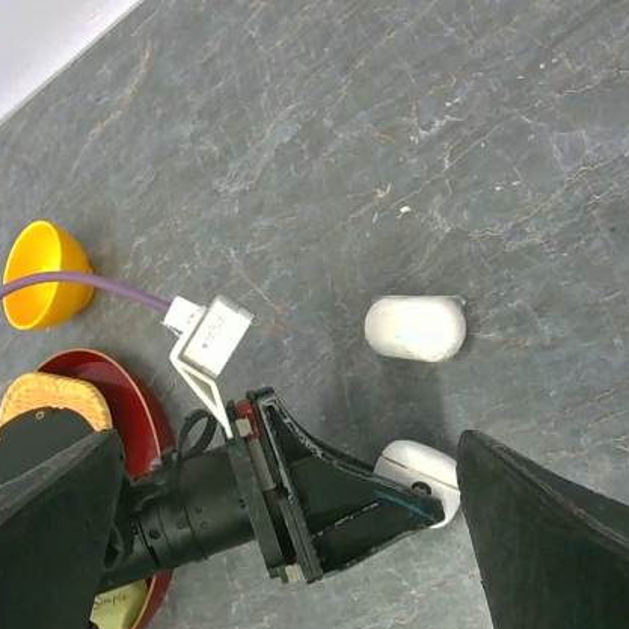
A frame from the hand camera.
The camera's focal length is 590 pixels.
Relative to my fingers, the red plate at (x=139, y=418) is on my left.
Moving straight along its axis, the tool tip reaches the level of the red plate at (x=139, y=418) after 23 centimeters.
